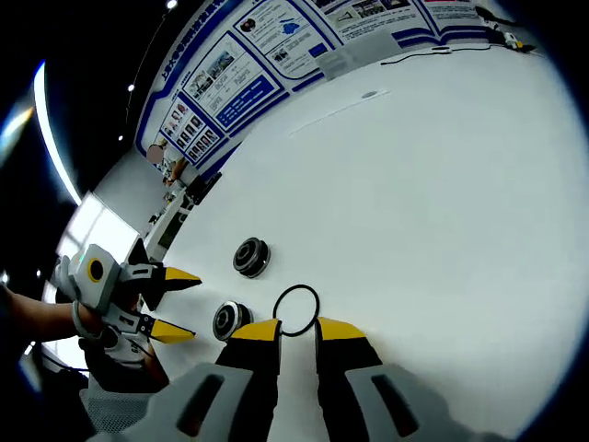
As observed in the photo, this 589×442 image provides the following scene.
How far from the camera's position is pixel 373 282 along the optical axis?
121 mm

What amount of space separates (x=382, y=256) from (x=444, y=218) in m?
0.06

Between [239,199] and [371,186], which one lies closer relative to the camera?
[371,186]

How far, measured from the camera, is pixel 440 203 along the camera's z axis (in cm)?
11.8

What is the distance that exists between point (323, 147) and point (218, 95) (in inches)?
100.26

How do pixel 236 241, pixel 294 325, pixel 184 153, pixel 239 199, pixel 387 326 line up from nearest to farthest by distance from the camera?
pixel 387 326
pixel 294 325
pixel 236 241
pixel 239 199
pixel 184 153

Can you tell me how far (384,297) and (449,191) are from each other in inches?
3.82

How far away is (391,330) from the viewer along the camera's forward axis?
9.4 cm

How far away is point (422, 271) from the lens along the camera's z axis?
10.2 cm

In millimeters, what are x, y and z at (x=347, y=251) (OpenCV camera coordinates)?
(39, 19, 150)

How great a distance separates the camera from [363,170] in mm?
197

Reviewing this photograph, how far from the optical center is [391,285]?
4.37 inches

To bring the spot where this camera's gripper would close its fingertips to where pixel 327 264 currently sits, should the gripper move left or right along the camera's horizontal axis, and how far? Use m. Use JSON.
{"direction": "right", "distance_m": 0.019}

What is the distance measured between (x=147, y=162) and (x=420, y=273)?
15.850 ft

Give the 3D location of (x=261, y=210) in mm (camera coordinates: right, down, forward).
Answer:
(-54, -26, 283)

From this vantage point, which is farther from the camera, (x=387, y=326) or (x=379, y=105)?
(x=379, y=105)

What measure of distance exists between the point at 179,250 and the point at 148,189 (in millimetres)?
4079

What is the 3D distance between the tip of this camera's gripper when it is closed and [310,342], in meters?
0.02

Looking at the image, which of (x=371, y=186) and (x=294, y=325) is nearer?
(x=294, y=325)

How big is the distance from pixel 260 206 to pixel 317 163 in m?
0.11

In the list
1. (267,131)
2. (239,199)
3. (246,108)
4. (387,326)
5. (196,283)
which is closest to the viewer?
(387,326)

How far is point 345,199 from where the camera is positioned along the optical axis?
188 mm

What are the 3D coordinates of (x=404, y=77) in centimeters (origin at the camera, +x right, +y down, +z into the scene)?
(25.2, -35.6, 30.6)

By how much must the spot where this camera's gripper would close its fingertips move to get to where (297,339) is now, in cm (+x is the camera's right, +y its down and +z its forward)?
(-0.4, 2.0, 0.1)

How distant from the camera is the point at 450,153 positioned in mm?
133

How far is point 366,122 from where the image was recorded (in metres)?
0.26

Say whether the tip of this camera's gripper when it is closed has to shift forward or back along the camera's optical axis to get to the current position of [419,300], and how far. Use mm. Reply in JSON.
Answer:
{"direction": "back", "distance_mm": 32}
